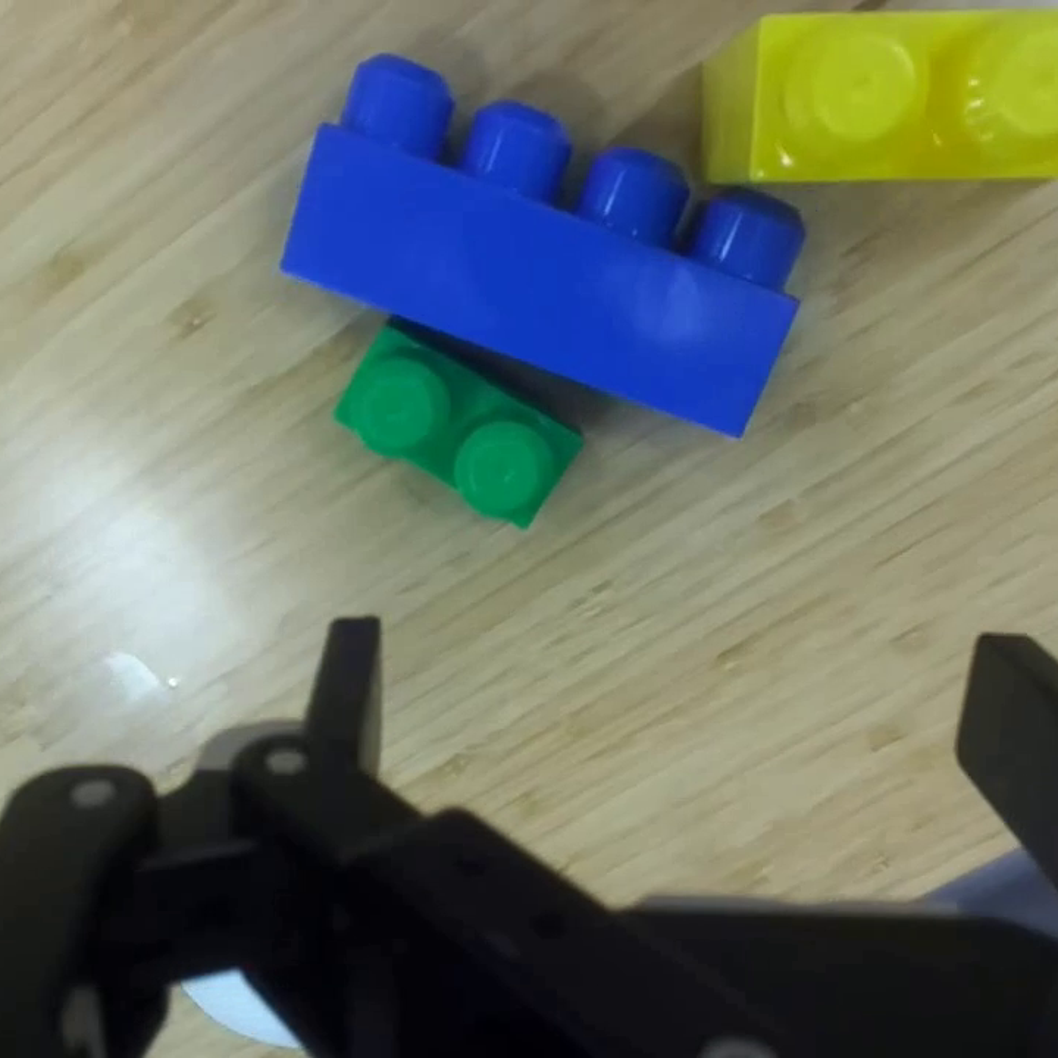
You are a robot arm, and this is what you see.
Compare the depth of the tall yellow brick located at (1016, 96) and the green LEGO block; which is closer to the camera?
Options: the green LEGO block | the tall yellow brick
the tall yellow brick
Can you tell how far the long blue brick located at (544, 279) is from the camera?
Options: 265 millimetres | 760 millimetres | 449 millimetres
265 millimetres
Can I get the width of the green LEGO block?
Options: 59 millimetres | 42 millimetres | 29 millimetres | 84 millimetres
29 millimetres
